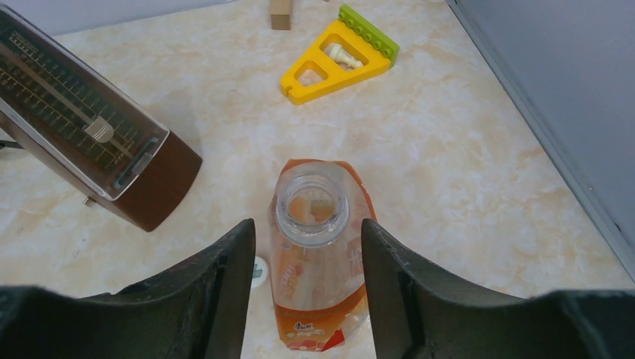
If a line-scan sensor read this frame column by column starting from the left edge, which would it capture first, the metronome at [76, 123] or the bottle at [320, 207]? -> the metronome
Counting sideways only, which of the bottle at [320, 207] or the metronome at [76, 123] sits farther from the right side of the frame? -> the metronome
